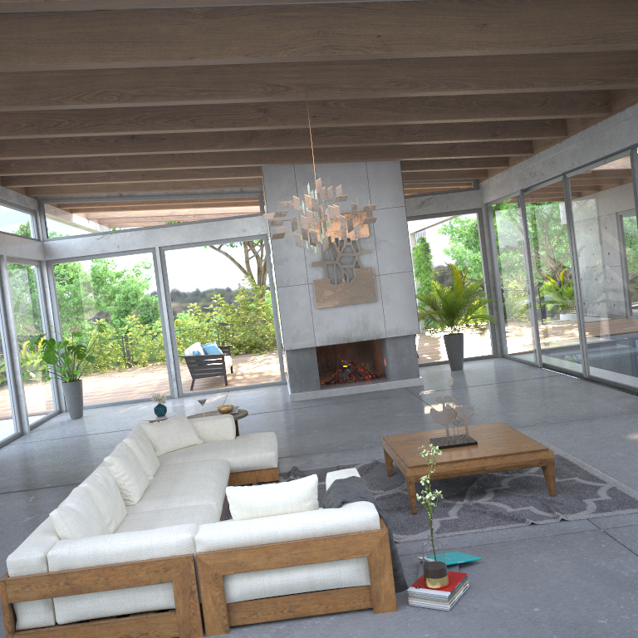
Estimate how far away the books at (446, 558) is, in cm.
422.4
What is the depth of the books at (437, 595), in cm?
384.5
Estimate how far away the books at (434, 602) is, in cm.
383.0
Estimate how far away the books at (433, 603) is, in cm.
383.2
